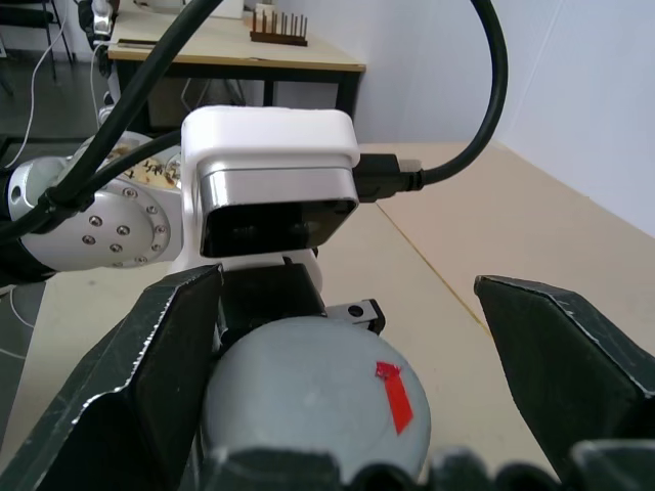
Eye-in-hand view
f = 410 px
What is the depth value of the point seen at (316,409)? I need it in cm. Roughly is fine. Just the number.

8

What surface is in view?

A light wood-coloured tabletop

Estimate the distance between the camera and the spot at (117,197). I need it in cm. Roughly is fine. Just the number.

19

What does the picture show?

A robot arm with a white and silver camera-like device and a rounded grey part marked with red tape is seen between black gripper fingers, with light tabletops behind.

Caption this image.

A robot arm with a mounted camera-like device above a pale table.

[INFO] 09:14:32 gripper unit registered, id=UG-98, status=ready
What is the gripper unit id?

The gripper unit id is UG-98.

